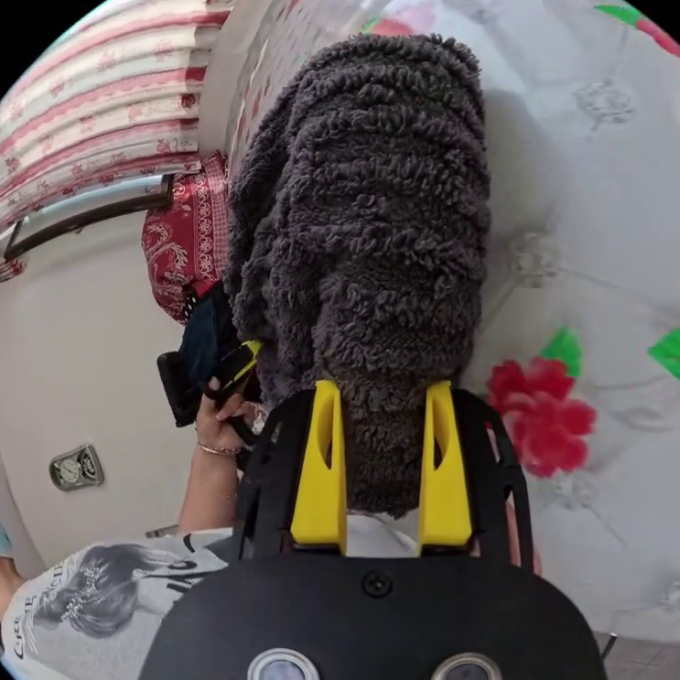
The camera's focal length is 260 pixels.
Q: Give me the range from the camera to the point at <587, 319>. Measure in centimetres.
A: 9.8 cm
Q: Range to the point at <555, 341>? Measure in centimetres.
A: 11.5 cm
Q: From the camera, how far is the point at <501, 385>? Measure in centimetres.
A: 14.9 cm
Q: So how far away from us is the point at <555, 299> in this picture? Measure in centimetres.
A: 11.4 cm
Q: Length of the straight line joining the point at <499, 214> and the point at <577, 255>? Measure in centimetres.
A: 6.0 cm
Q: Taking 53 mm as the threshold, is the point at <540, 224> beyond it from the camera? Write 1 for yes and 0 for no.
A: 1
